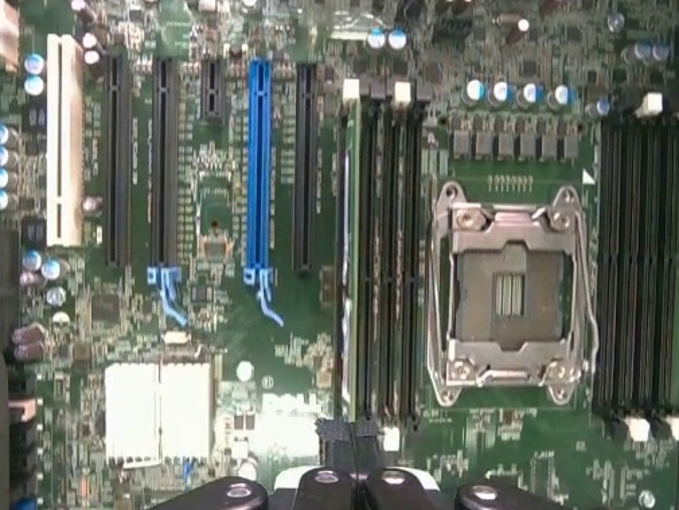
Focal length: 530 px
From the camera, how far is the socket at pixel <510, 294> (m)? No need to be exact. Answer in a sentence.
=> The socket at pixel <510, 294> has a depth from the camera of 0.25 meters.
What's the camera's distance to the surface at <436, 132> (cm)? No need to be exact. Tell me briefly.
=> The surface at <436, 132> is at a depth of 25 centimeters.
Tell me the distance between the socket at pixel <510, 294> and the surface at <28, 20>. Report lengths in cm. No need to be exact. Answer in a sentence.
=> Taking depth into account, the socket at pixel <510, 294> and the surface at <28, 20> are 25 centimeters apart.
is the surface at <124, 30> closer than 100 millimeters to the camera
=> No.
